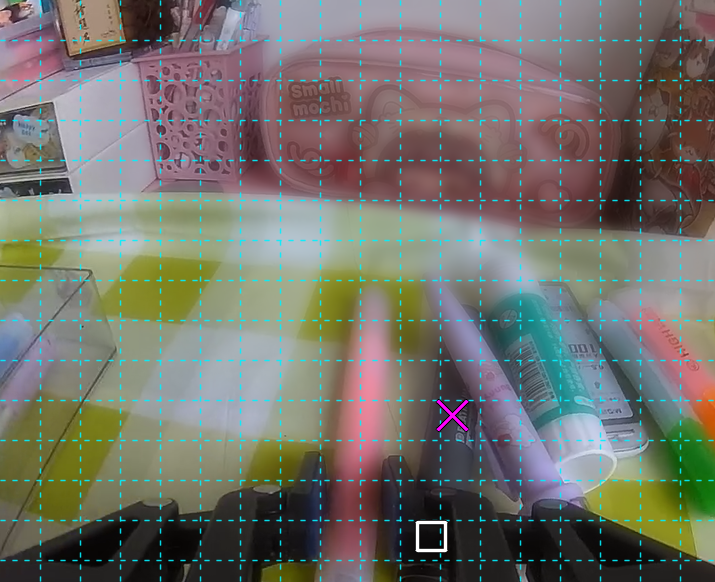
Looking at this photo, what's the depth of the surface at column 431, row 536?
Roughly 90 mm

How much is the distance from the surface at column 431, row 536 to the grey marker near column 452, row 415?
Roughly 80 mm

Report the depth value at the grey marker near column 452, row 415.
Roughly 168 mm

